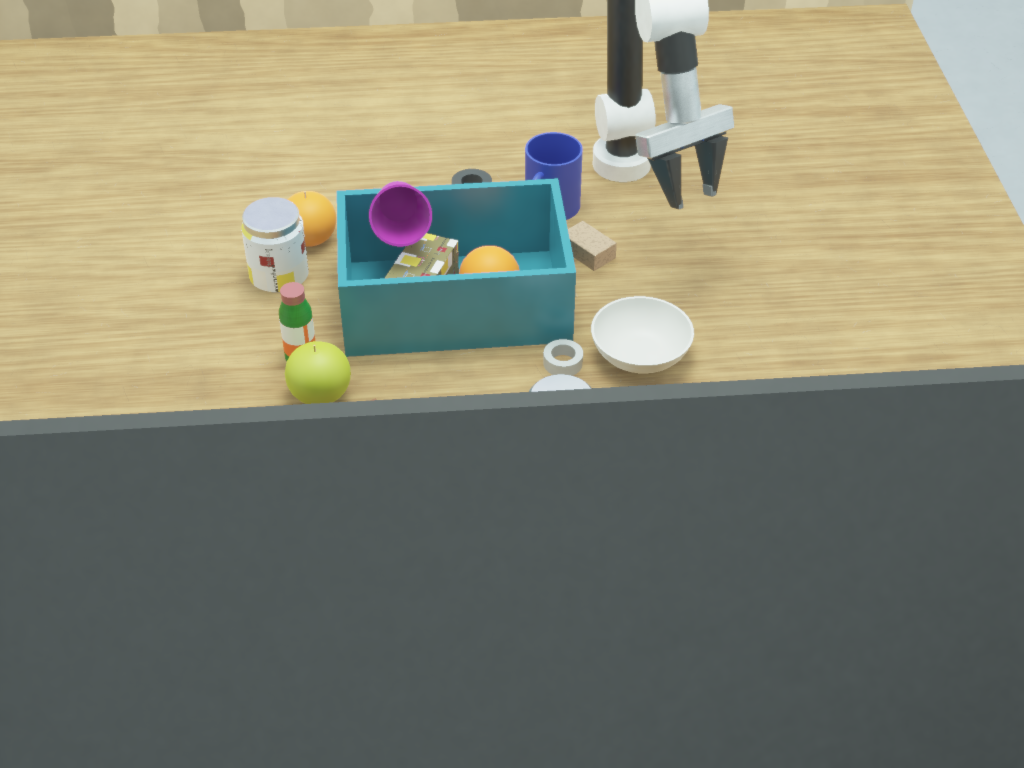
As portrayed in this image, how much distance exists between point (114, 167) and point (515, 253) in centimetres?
64.0

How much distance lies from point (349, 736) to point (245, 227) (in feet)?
2.23

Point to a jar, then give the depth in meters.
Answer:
(274, 243), 1.955 meters

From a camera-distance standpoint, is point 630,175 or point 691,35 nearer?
point 691,35

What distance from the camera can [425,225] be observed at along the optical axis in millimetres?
1922

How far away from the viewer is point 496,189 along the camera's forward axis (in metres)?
2.00

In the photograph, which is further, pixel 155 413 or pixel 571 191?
pixel 571 191

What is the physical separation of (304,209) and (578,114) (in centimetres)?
52.1

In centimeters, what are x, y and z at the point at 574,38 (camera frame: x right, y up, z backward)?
(10.6, 58.4, -249.3)

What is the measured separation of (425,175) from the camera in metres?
2.21

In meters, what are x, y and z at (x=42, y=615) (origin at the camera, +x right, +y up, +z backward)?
(-0.492, -0.243, -1.546)

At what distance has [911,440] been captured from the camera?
1.46 meters

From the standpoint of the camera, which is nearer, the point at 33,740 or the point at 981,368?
the point at 981,368

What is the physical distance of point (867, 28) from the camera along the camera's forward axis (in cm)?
251.7

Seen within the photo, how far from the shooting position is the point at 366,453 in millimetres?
1415

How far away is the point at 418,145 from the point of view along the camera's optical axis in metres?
2.27

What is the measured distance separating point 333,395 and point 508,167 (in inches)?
22.35

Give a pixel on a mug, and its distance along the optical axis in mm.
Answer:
[557,165], 2063 mm

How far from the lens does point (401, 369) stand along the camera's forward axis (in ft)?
6.27
